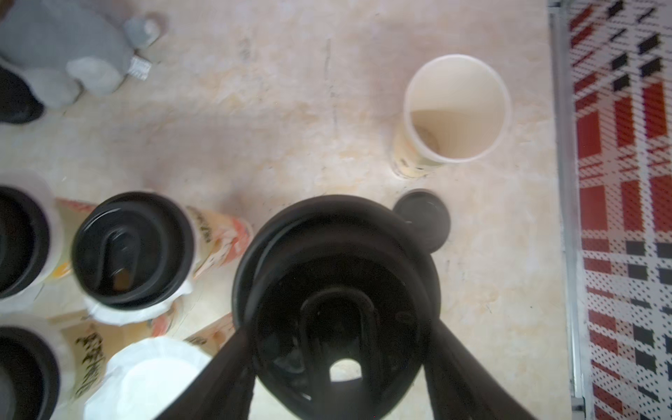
Question: From this vantage point, how far off is point (193, 132)? In m, please. Just the number.
Answer: 0.382

Question: For this image, determine the depth of point (581, 404). In m, please. Just the number.
Answer: 0.355

Question: Relative to the camera, is point (464, 75) nearer than point (91, 168)?
Answer: Yes.

Question: Can you tell how far point (487, 214) is from the camera? In m, please. Just the number.
Answer: 0.364

Question: Tell me how far into the scene point (498, 287) sits, measured from the camera. In m, please. Just the number.
Answer: 0.355

